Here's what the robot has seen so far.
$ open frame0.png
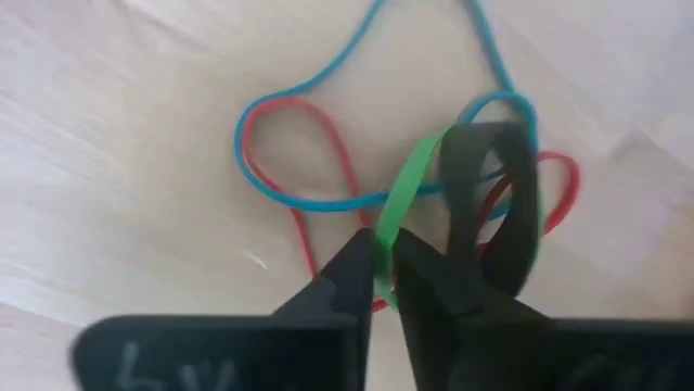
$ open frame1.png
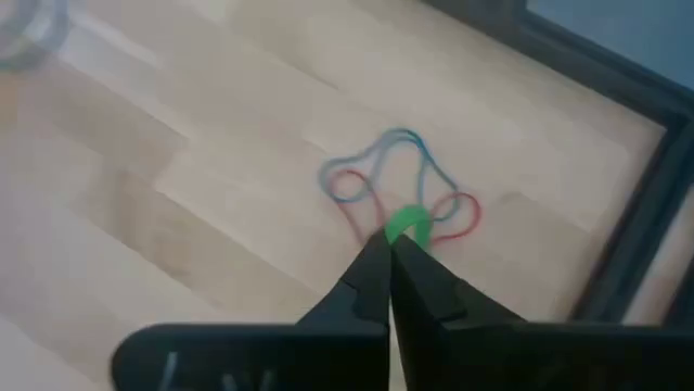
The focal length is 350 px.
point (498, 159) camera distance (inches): 10
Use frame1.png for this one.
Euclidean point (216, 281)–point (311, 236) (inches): 3
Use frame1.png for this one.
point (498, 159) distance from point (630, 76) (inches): 4
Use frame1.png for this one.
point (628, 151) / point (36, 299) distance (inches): 18
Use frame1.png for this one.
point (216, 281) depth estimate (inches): 10
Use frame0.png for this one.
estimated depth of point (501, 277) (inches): 4
